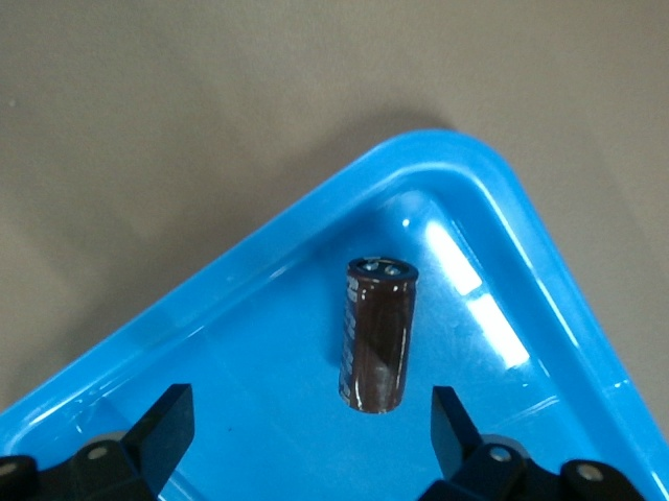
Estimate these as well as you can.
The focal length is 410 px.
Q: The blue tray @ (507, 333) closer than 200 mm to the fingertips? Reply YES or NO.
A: YES
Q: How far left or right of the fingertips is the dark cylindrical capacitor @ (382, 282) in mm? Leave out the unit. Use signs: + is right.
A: +27
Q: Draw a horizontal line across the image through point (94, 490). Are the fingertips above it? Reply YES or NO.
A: YES
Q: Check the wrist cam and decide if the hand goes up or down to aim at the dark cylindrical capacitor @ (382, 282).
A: up
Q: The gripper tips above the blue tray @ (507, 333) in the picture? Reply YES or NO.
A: NO
